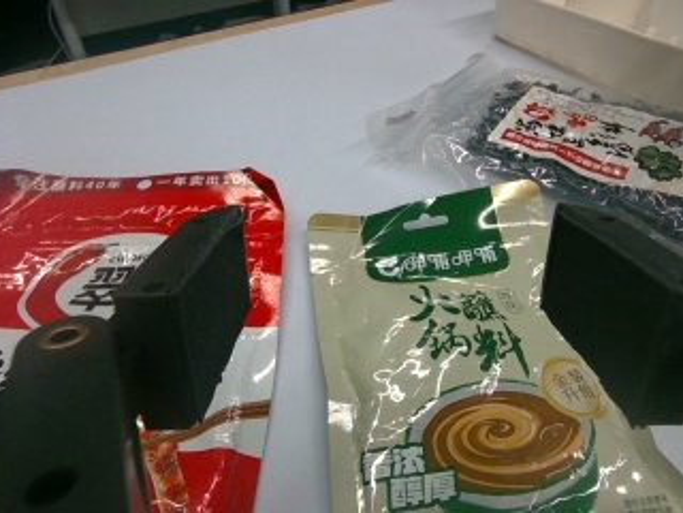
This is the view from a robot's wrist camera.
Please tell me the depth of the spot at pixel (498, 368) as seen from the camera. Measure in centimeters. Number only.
18.6
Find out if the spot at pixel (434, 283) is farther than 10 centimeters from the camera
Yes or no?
Yes.
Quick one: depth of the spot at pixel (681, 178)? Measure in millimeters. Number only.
256
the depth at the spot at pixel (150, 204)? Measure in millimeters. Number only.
258
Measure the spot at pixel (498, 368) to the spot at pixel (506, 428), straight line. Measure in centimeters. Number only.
2.6
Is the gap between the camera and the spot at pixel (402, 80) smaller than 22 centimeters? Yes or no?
No.
